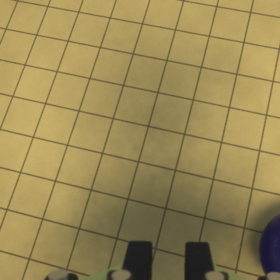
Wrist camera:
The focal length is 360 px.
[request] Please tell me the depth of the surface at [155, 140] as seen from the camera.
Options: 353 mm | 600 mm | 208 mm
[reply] 208 mm
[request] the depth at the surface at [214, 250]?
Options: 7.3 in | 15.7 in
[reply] 7.3 in
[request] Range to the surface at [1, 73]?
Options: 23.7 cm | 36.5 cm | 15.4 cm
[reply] 23.7 cm
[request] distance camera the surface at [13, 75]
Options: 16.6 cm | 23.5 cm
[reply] 23.5 cm
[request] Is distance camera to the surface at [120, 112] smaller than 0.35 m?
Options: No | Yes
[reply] Yes
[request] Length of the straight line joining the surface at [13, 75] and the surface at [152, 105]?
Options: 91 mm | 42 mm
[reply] 91 mm
